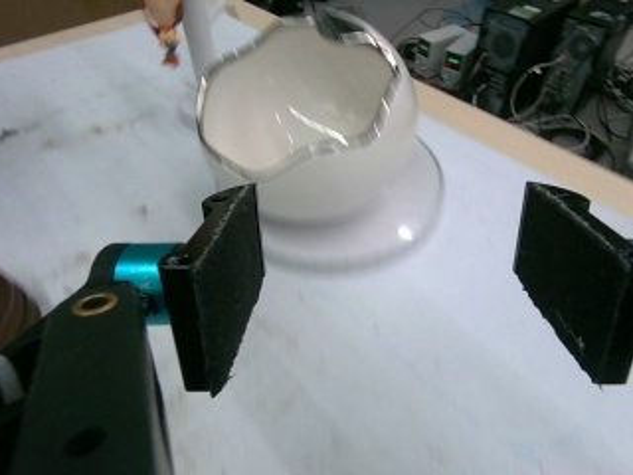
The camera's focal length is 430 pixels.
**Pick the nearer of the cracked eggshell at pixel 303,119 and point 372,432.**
Point 372,432

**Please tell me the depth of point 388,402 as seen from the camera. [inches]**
About 9 inches

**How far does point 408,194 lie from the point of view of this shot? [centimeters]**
About 30 centimeters

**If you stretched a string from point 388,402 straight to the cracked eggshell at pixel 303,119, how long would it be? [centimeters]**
About 20 centimeters

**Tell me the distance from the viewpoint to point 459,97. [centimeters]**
About 155 centimeters

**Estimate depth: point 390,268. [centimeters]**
About 27 centimeters

